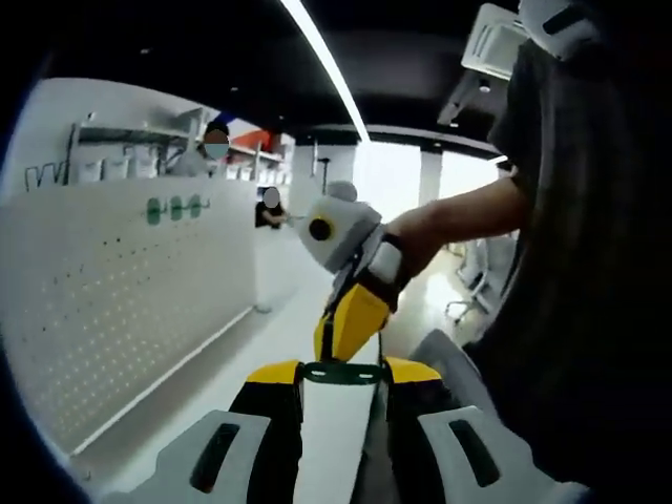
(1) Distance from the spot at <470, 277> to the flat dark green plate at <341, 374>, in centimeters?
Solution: 208.8 cm.
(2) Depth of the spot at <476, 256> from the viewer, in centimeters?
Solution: 181.0 cm.
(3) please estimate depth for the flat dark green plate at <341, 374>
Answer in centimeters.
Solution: 10.1 cm.
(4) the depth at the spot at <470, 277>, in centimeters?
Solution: 179.7 cm.
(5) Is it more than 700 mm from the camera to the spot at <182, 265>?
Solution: Nope.
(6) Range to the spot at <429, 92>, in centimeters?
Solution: 260.4 cm.
